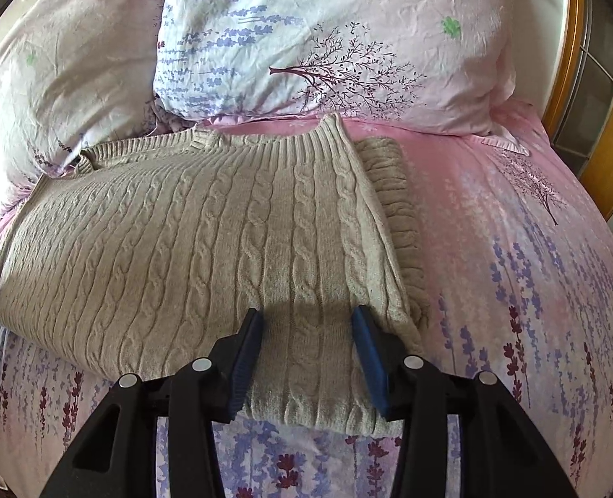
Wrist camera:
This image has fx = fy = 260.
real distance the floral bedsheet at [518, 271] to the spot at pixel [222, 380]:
7.6 inches.
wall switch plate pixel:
Not in the image.
